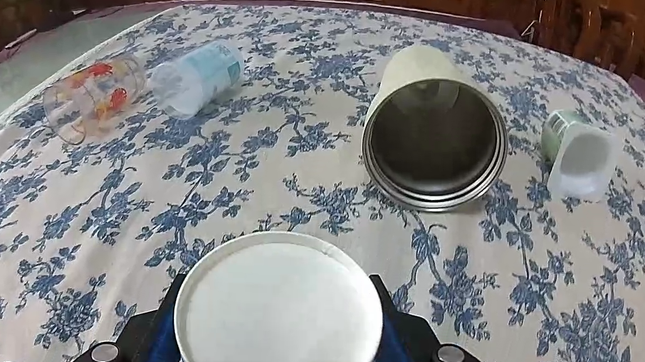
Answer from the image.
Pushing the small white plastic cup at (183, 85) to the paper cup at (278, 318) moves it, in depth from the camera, closer
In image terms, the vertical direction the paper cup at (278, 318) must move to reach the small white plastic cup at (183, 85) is up.
